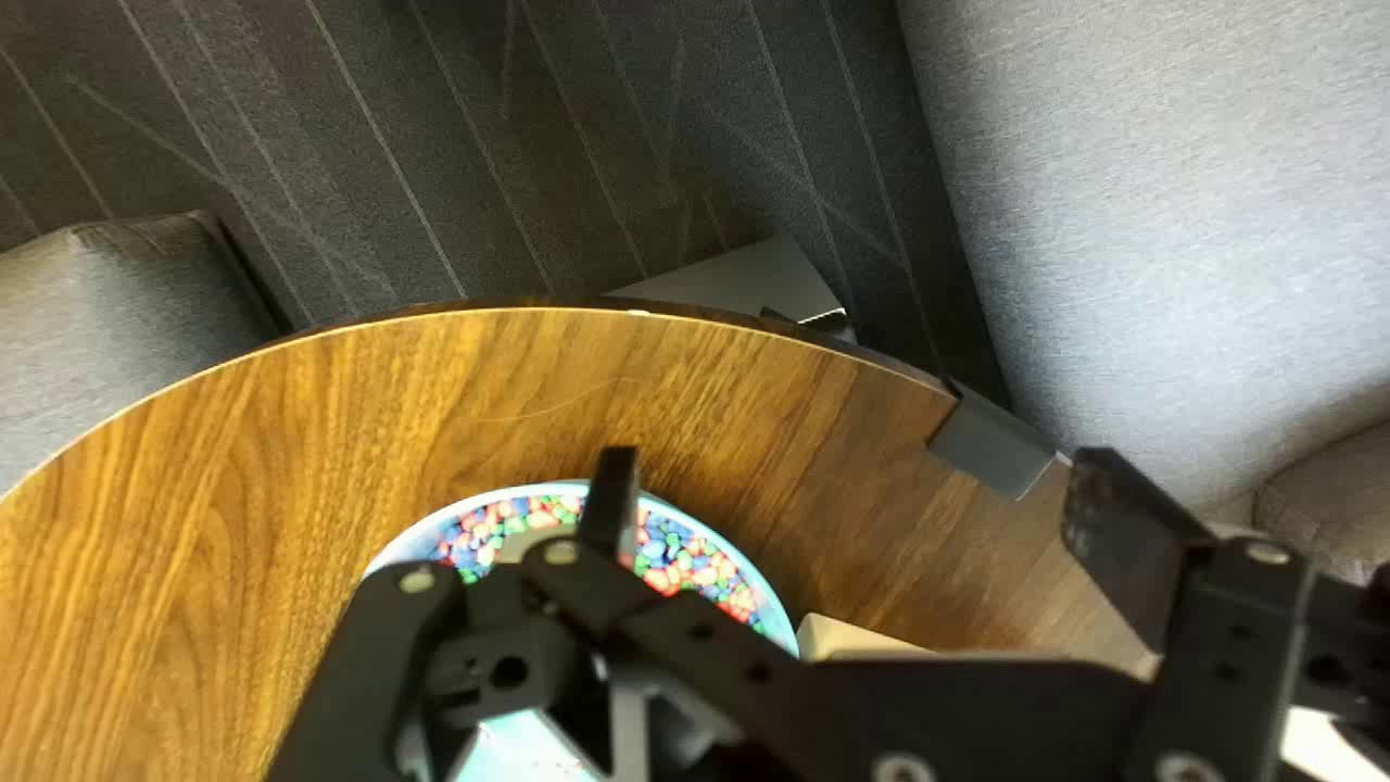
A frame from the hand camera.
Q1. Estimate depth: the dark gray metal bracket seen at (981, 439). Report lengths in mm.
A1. Its depth is about 336 millimeters.

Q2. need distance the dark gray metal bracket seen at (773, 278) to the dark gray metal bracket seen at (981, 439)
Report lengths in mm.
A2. They're about 938 millimeters apart.

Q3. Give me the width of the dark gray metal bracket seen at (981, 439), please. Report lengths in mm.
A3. 31 millimeters, roughly.

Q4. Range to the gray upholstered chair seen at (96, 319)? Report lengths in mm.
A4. I'd say 1047 millimeters.

